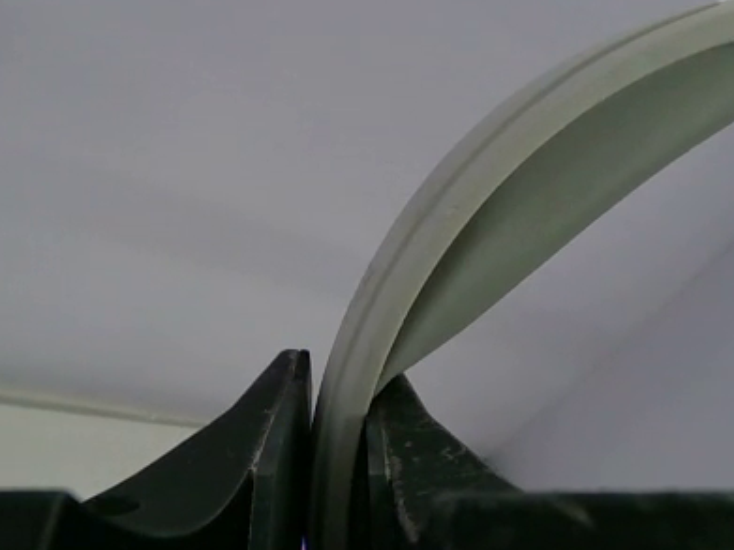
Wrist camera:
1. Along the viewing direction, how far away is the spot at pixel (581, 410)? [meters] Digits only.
1.023
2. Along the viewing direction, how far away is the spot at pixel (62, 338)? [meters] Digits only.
0.719
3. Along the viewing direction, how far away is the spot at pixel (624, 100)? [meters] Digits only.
0.120
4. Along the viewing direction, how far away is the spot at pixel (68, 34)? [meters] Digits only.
0.513
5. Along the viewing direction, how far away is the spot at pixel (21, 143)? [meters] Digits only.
0.561
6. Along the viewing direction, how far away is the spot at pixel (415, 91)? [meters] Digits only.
0.626
